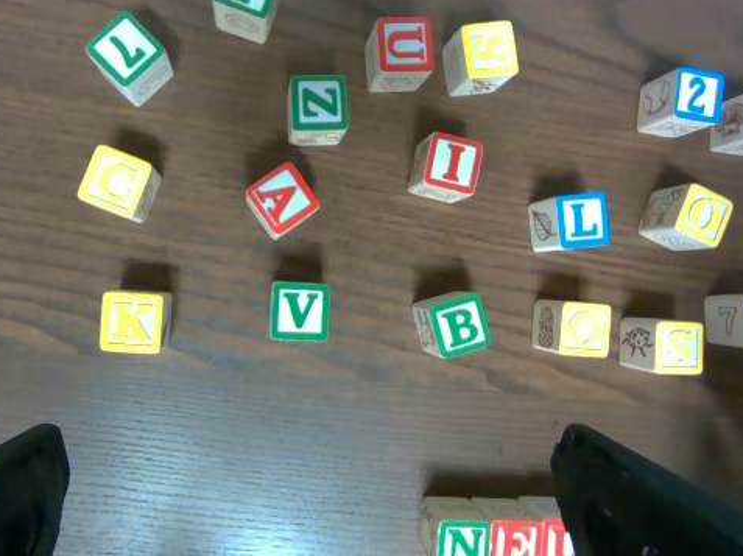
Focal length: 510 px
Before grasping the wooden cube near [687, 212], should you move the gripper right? Yes
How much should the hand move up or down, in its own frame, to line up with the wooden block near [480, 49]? 6.3 cm up
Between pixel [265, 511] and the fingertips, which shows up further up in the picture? The fingertips
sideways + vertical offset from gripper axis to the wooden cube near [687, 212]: 22.1 cm right and 2.2 cm down
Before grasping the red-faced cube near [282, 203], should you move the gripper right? No
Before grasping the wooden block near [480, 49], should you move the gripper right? Yes
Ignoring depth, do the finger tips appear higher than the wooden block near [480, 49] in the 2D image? No
